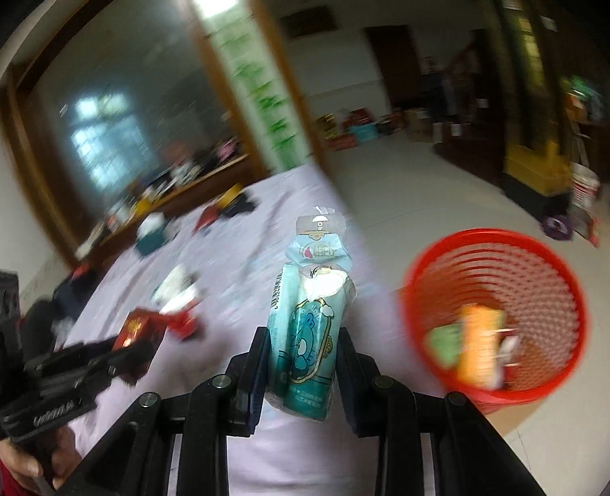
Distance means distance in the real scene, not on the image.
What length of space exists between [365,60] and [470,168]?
3.00m

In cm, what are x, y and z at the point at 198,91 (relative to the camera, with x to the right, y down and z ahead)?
(-46.3, -70.7, 86.6)

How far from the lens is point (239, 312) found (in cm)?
32.2

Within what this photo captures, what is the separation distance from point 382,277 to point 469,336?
0.412 feet

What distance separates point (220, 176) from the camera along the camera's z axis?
0.98m

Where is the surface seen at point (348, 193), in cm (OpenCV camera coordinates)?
(43.0, -54.3, 237.6)

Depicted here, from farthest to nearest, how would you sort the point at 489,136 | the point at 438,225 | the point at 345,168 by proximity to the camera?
the point at 345,168, the point at 489,136, the point at 438,225

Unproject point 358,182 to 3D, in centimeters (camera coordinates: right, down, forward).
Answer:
(56.8, -70.6, 253.7)

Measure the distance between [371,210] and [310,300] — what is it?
197.0 centimetres

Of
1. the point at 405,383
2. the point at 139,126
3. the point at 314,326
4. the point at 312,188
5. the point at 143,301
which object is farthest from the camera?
the point at 139,126

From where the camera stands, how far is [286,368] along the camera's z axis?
9.3cm

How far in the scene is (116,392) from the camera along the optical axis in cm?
25.4

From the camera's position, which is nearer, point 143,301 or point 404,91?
point 143,301

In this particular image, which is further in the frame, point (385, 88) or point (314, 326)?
point (385, 88)

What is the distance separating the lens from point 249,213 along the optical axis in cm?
61.5

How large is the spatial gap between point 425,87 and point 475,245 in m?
2.77

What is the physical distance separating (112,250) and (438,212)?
7.019 feet

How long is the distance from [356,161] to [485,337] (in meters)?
3.17

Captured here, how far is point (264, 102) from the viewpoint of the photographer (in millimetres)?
973

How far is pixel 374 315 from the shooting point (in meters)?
0.24

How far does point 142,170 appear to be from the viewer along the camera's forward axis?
3.454ft

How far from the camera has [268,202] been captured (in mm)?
624

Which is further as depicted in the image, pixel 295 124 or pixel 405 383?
pixel 295 124
